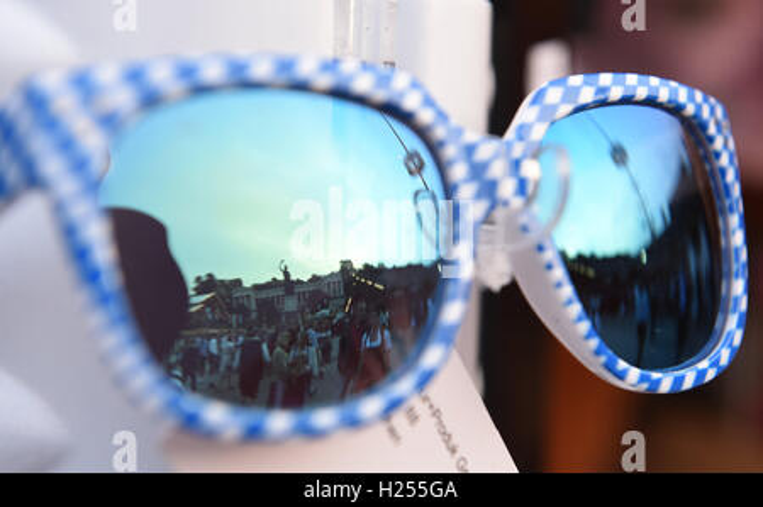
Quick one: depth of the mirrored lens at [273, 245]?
13cm
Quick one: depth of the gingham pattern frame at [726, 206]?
15cm
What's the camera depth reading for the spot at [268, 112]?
12cm
